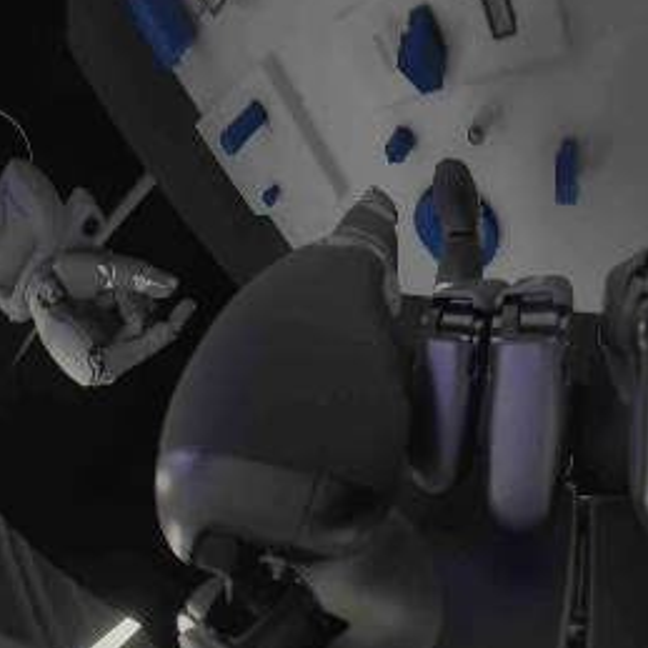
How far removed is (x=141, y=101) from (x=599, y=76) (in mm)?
546

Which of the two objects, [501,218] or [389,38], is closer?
[389,38]

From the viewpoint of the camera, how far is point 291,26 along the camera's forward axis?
18.2cm

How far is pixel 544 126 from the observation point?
0.13m

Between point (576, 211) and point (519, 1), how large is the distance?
104 mm

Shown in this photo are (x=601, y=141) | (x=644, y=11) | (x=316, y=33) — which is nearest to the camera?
(x=644, y=11)

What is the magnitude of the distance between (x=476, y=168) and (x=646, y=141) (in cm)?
9.7

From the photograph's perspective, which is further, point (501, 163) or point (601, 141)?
point (501, 163)

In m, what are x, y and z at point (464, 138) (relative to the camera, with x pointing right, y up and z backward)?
(0.077, 0.083, -0.167)

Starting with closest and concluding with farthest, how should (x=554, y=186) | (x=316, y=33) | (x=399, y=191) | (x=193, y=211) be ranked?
1. (x=554, y=186)
2. (x=316, y=33)
3. (x=399, y=191)
4. (x=193, y=211)

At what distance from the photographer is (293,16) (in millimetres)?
175

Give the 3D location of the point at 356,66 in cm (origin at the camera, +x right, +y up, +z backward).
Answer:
(1.4, 11.5, -16.8)

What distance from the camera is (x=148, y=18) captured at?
0.21m

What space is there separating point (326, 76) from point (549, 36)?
139 millimetres

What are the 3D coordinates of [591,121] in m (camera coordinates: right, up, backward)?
(0.123, 0.073, -0.113)

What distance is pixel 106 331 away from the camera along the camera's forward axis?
0.990 ft

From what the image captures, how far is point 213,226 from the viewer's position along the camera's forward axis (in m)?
0.57

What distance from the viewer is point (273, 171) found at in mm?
284

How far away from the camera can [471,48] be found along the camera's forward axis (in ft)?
0.40

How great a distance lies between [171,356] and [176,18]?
93.0cm

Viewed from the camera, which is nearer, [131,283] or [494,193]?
[494,193]

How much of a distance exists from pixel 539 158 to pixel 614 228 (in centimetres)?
5.7

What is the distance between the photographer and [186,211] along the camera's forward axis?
0.59 meters
